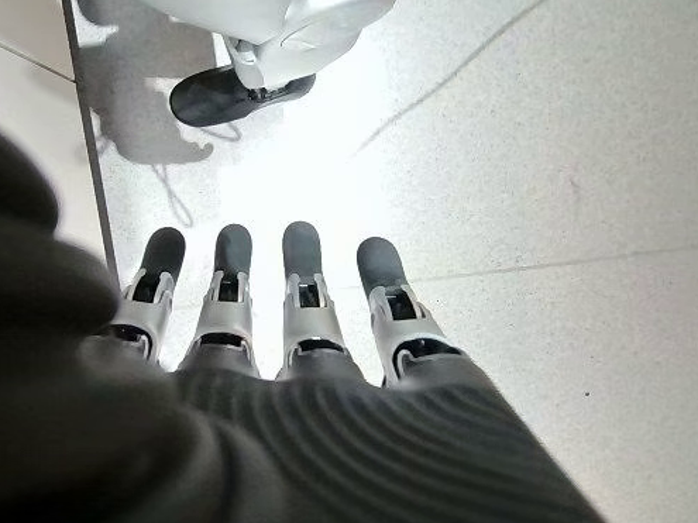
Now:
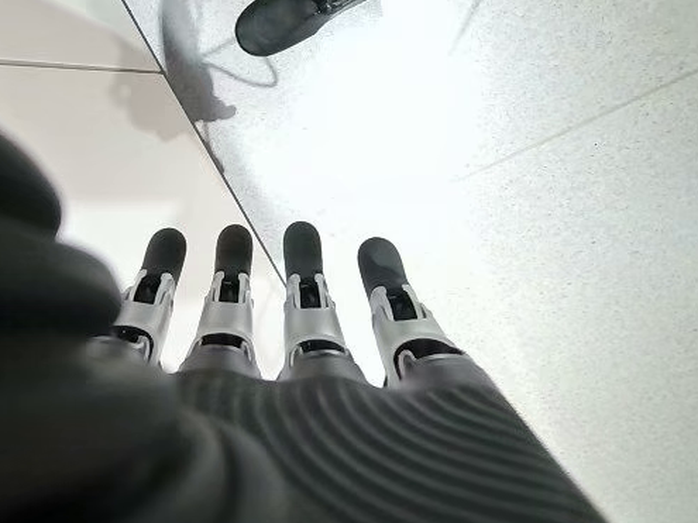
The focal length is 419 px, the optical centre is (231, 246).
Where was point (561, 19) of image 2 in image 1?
[436, 186]
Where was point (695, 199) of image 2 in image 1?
[507, 376]
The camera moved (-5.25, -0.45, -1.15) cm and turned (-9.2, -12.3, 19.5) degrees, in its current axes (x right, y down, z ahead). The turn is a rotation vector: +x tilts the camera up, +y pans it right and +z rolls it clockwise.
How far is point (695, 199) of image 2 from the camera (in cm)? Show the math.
Same point in image 1: (507, 376)
Lens distortion: too large to triangulate
Depth by eye: about 50.0 cm
